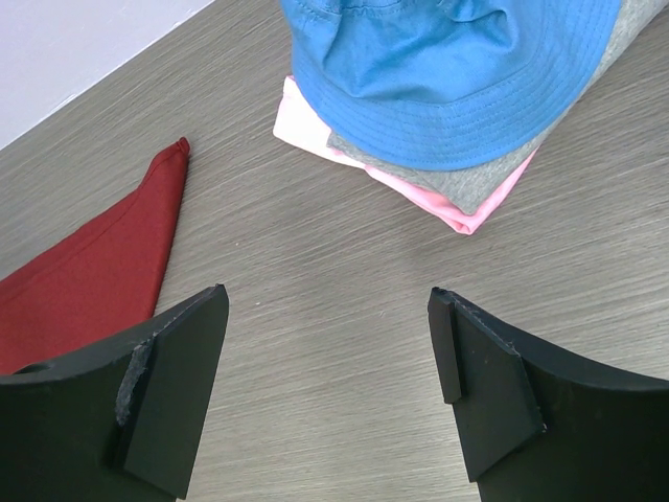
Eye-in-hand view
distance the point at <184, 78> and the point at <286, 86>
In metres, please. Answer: About 0.150 metres.
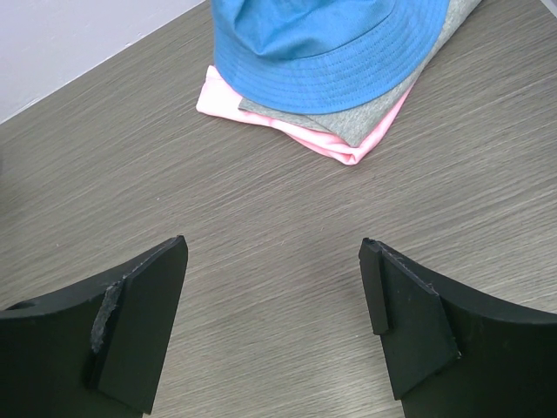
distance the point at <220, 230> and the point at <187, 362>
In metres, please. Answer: About 0.127 metres.
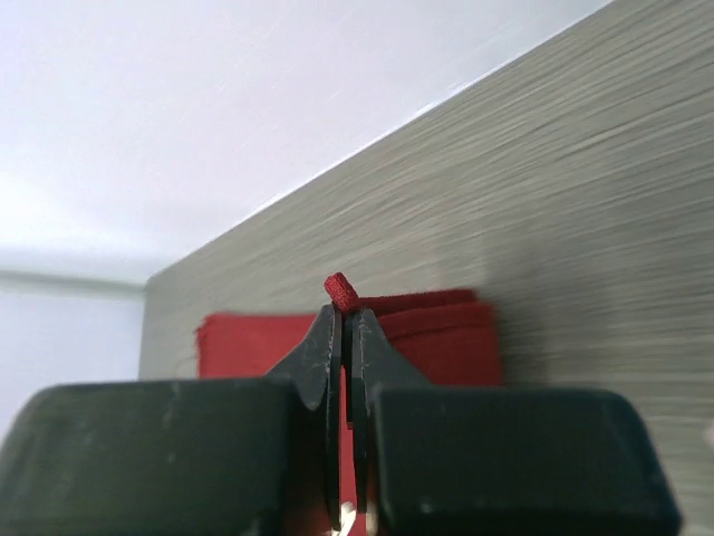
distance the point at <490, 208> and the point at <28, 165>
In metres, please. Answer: About 0.337 metres.
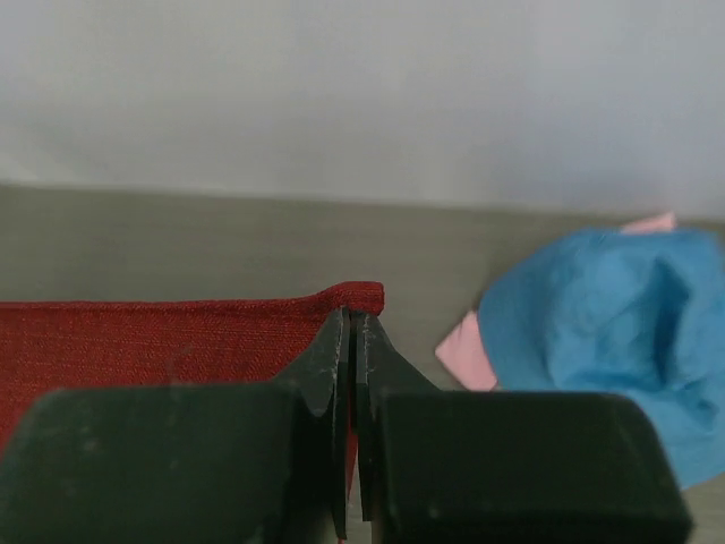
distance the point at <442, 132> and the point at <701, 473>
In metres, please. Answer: About 0.348 metres.
